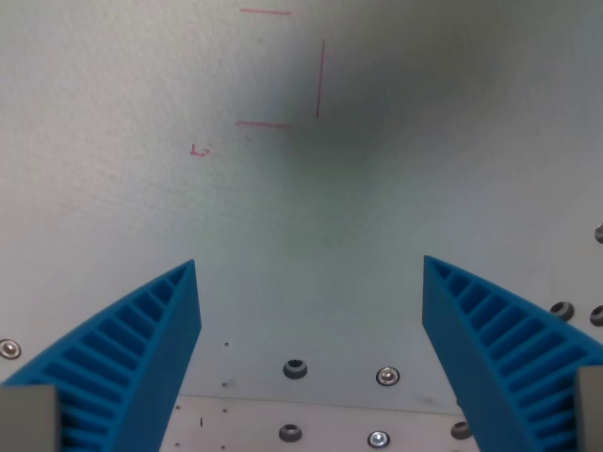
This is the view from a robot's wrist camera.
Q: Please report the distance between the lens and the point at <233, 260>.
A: 15.5 in.
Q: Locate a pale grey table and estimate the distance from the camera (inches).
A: <141, 94>, 13.7 in
